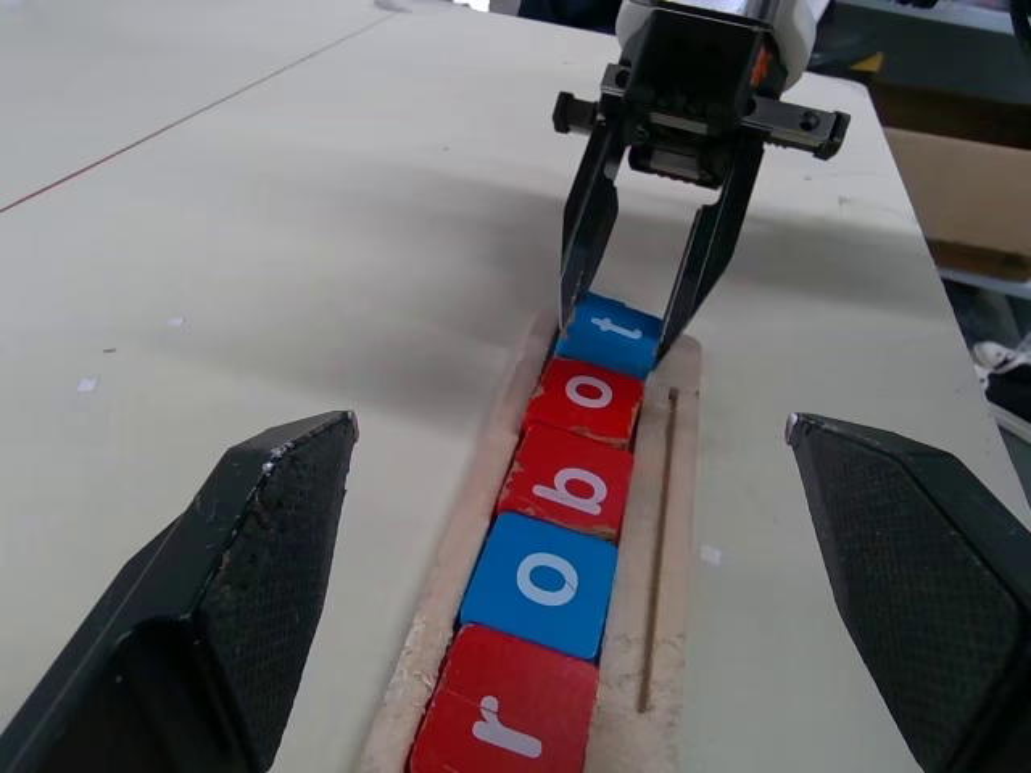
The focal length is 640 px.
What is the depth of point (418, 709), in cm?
12.9
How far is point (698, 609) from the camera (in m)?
0.158
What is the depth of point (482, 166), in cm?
32.8
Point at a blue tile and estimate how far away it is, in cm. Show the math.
Pixel: (542, 578)
Edge pixels: (477, 565), (608, 603)
Size in pixels = √((608 − 477)² + (603 − 565)²) = 136 px
Physical size ≈ 3.2 cm
Depth = focal length × physical size ÷ size in pixels = 640 × 3.2 ÷ 136 = 15.1 cm
